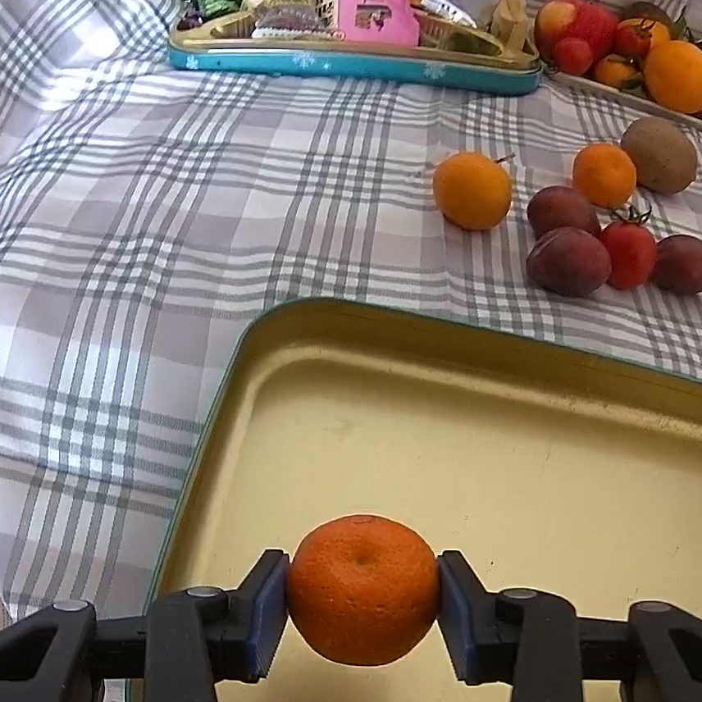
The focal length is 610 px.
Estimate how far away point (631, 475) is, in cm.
27.1
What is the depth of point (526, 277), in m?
0.31
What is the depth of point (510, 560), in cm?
24.1
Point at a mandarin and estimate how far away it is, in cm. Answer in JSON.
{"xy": [362, 588], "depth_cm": 12.5}
